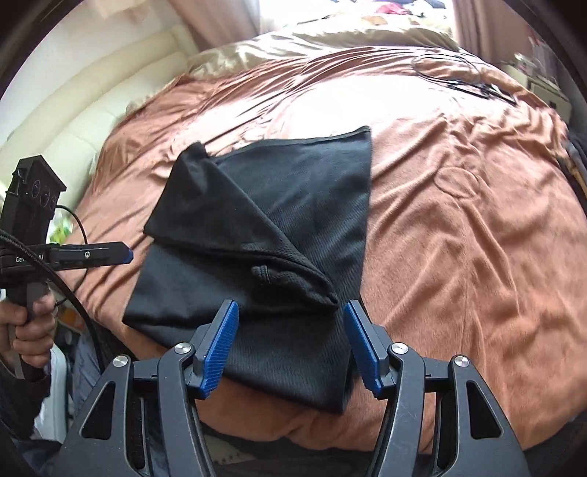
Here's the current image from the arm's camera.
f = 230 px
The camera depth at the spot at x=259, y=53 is 32.1 inches.
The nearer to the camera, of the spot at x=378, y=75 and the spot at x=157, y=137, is the spot at x=378, y=75.
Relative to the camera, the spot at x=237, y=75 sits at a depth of 33.2 inches.
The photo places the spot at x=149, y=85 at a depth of 36.2 inches.
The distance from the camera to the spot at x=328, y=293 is 7.3 inches.
